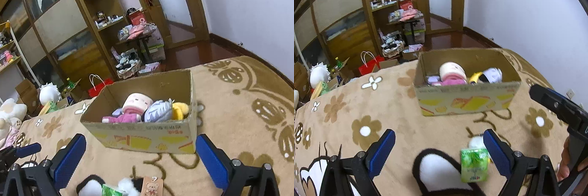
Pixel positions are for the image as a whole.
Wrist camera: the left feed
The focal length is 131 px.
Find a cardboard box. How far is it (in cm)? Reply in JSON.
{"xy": [147, 136], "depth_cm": 22.9}
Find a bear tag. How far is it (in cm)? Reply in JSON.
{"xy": [151, 189], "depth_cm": 19.3}
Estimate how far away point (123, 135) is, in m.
0.254
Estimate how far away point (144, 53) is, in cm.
159.9
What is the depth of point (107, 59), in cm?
139.1
